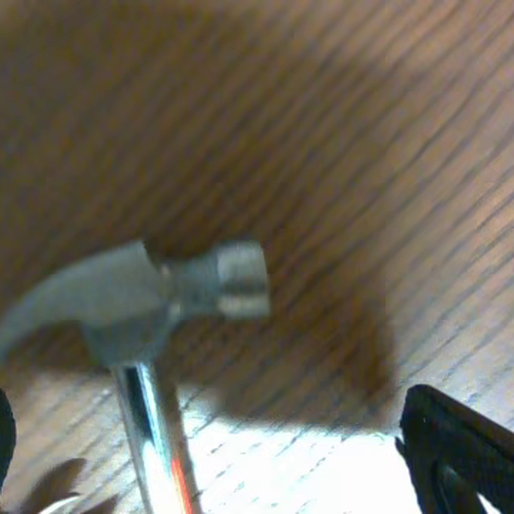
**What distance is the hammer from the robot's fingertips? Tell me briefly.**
My estimate: 0.031 m.

